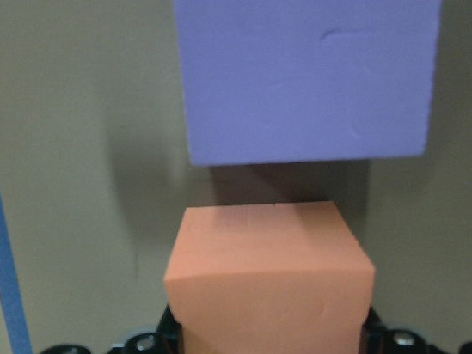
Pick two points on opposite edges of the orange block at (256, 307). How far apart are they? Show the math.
Real size ~ 5.8 cm
Opposite edges: (171, 307), (368, 307)
Size in pixels = 368 - 171 = 197 px
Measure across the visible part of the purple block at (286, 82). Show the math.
Real size ~ 5.9 cm
Opposite edges: (183, 82), (432, 82)
Size in pixels = 432 - 183 = 249 px
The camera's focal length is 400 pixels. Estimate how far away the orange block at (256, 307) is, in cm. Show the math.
Depth = focal length * real size / size in pixels = 400 * 5.8 / 197 = 11.8 cm
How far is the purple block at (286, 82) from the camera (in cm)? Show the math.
Depth = focal length * real size / size in pixels = 400 * 5.9 / 249 = 9.5 cm
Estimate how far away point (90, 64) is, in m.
0.150
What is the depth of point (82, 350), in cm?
10.6
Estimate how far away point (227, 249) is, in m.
0.128
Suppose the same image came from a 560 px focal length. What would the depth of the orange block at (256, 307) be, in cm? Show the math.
Depth = focal length * real size / size in pixels = 560 * 5.8 / 197 = 16.5 cm
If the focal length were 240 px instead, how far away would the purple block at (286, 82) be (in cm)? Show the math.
Depth = focal length * real size / size in pixels = 240 * 5.9 / 249 = 5.7 cm
